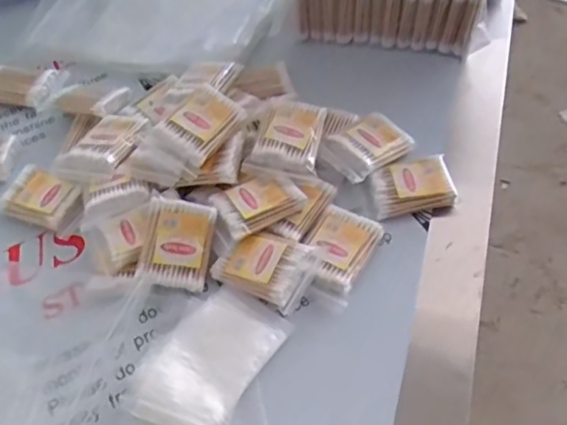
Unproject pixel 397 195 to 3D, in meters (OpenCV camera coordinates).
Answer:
(0.103, -0.015, 0.530)

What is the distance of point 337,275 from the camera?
1.603ft

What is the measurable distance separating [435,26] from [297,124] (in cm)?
21.8

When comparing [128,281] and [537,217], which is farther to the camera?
[537,217]

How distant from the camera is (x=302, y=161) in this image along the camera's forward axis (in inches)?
20.68

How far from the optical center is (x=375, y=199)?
21.04 inches

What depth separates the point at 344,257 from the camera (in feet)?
1.628

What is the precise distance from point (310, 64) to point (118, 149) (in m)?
0.280

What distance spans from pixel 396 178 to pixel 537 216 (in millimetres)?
676

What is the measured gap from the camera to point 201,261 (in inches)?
19.36

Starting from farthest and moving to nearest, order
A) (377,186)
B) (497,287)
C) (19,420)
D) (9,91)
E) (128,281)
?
(497,287) > (9,91) > (377,186) > (128,281) > (19,420)

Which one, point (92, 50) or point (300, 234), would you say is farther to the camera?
point (92, 50)

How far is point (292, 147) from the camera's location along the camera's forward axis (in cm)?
53.0

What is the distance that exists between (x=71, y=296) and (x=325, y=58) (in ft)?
1.320

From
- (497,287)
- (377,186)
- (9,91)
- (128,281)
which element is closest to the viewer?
(128,281)

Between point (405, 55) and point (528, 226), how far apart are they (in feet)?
1.807

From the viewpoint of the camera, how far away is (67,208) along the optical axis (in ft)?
1.765

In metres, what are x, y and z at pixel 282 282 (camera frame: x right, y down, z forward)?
(-0.001, 0.056, 0.469)

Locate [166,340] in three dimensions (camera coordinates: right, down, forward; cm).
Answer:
(-9.2, 10.1, 45.8)

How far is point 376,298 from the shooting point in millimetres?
521

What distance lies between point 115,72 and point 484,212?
0.426 meters

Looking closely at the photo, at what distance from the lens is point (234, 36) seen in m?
0.628

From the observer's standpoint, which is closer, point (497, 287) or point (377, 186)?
point (377, 186)
